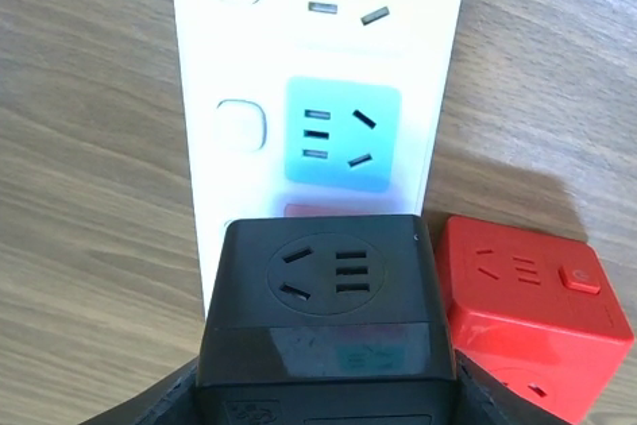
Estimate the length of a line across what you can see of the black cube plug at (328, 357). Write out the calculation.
Real size: about 5.7 cm
Endpoints: (200, 361), (451, 354)
Apparent size = sqrt((451 - 200)^2 + (361 - 354)^2) = 251 px
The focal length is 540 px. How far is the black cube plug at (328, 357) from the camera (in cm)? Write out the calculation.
Depth = focal length * real size / apparent size = 540 * 5.7 / 251 = 12.3 cm
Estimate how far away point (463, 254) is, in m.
0.186
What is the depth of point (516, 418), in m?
0.093
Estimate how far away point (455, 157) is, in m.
0.196
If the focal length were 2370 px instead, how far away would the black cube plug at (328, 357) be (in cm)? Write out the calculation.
Depth = focal length * real size / apparent size = 2370 * 5.7 / 251 = 53.8 cm
